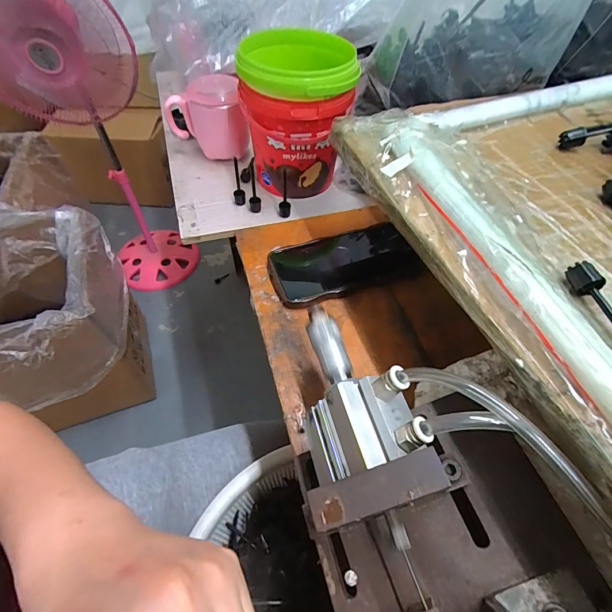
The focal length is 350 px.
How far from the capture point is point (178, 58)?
1.820 ft

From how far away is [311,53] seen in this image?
430mm

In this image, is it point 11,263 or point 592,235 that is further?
point 11,263

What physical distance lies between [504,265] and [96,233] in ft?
2.766

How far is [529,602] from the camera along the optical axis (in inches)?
7.41

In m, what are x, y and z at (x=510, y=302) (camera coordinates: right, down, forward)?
(0.113, -0.002, 0.196)

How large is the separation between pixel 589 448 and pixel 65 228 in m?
0.948

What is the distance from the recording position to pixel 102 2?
2.259ft

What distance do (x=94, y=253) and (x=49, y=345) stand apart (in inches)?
9.04

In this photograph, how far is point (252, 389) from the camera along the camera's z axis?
1068mm

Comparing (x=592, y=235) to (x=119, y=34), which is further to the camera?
(x=119, y=34)

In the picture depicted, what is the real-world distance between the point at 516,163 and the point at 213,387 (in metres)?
0.979

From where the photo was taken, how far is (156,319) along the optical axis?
1.191 metres

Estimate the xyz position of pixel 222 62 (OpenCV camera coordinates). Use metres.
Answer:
(-0.116, -0.339, 0.493)

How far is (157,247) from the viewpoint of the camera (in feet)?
4.351

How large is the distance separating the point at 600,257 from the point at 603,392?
0.370ft

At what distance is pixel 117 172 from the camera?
105.9cm

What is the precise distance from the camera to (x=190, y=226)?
1.427ft

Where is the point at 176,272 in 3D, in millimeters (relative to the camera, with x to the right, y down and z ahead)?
(-477, -122, 1300)

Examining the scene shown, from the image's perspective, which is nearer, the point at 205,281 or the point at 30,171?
the point at 30,171

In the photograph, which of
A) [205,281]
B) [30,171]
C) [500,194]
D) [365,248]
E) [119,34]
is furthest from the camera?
[205,281]

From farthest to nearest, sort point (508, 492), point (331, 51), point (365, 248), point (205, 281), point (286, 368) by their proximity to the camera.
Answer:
point (205, 281)
point (365, 248)
point (331, 51)
point (286, 368)
point (508, 492)

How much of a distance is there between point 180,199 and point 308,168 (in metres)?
0.171
